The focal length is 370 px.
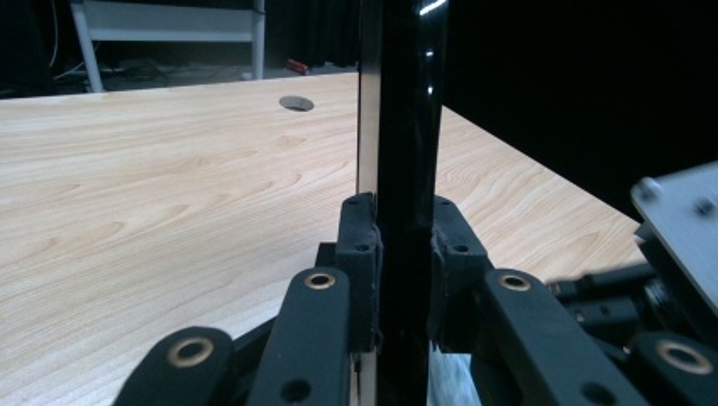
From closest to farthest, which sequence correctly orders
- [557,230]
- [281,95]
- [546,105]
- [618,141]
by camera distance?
[557,230] < [281,95] < [618,141] < [546,105]

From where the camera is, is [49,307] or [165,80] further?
[165,80]

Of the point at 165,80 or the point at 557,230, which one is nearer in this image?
the point at 557,230

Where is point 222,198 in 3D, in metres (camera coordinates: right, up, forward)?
(-0.125, 0.005, 0.336)

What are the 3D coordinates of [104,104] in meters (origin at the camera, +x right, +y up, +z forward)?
(-0.291, 0.114, 0.416)

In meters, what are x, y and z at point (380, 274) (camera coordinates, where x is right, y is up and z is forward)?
(0.005, -0.016, 0.083)

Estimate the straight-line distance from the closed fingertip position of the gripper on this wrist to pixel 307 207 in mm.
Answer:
246

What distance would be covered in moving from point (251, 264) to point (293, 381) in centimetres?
24.9

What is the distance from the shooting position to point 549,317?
0.203ft

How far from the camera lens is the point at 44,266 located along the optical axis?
247 mm

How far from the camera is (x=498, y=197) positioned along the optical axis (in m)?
0.44

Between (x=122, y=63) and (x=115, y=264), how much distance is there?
1996 mm

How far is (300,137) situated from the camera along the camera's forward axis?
45.0 centimetres

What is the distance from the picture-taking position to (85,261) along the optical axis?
0.26 m

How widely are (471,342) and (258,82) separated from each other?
545 mm

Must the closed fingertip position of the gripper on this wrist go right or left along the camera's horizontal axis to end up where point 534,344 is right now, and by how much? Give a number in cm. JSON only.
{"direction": "right", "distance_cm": 1.7}

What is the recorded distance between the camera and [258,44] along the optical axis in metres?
1.80

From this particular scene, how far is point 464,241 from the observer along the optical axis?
3.25 inches

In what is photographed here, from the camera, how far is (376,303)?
0.267 ft

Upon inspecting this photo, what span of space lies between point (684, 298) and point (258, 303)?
0.23 meters

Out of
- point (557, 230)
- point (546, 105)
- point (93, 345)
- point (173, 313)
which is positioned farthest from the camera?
point (546, 105)

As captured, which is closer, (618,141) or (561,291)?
(561,291)

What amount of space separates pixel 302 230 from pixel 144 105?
26.7cm

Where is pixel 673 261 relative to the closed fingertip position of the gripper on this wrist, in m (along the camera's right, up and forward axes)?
(0.091, -0.011, 0.003)

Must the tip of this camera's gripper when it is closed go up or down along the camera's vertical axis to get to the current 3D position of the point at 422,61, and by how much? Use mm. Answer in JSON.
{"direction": "up", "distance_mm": 36}

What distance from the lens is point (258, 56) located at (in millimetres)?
1831

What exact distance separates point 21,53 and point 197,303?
1.54 m
